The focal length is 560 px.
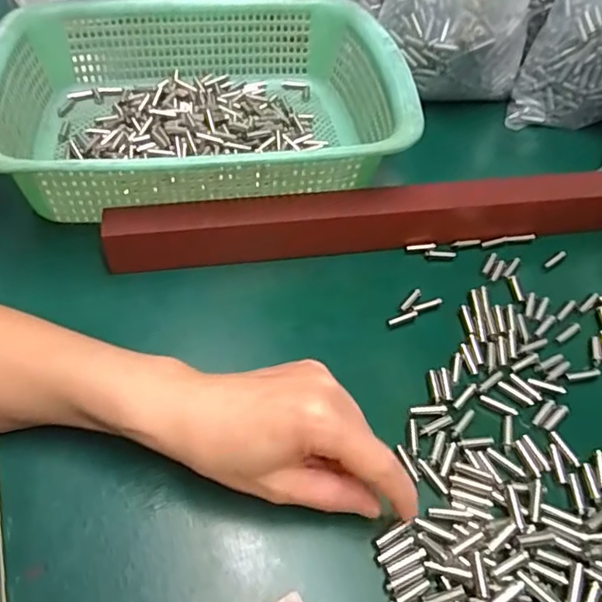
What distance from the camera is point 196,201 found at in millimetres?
365

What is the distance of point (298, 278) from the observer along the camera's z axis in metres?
0.385

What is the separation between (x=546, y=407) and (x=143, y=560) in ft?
0.769

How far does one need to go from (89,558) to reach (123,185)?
8.42 inches

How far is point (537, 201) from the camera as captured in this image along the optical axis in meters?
0.401

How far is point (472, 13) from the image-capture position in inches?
18.35

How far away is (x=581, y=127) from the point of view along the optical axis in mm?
519

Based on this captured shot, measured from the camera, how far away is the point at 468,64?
0.471 m

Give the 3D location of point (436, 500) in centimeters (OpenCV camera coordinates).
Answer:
(6.8, 10.2, 29.4)

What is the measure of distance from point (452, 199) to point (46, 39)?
35.0cm

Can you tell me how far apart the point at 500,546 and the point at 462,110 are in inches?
15.44

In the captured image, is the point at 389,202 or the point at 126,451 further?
the point at 389,202

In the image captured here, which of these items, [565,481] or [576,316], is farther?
[576,316]

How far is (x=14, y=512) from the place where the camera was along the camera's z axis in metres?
0.273

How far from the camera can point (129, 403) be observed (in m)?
0.259

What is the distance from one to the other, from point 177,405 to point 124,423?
0.091ft

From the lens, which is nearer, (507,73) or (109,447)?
(109,447)

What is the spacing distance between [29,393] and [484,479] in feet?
0.769

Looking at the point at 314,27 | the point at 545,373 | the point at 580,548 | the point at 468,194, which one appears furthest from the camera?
the point at 314,27

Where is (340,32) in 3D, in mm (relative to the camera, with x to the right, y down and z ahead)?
(32, -228, 468)

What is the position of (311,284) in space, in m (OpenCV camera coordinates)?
(0.006, -0.012, 0.382)

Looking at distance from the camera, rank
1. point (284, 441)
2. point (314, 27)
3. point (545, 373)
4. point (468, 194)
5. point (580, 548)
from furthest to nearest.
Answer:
1. point (314, 27)
2. point (468, 194)
3. point (545, 373)
4. point (580, 548)
5. point (284, 441)

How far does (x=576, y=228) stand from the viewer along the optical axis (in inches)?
16.83
